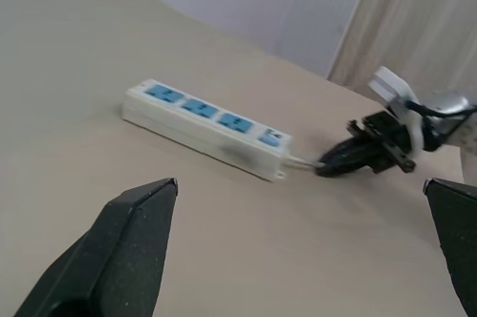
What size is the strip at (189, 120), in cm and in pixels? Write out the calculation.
Physical size: about 17.9 cm
Endpoints: (125, 93), (284, 160)
Apparent size = sqrt((284 - 125)^2 + (160 - 93)^2) = 173 px
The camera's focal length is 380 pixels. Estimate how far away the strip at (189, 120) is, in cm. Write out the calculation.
Distance from the camera = focal length * physical size / apparent size = 380 * 17.9 / 173 = 39.3 cm
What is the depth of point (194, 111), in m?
0.391
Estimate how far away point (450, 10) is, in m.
1.239
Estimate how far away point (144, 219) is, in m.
0.078
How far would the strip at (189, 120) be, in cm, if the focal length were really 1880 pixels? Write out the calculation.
Distance from the camera = focal length * physical size / apparent size = 1880 * 17.9 / 173 = 194.5 cm
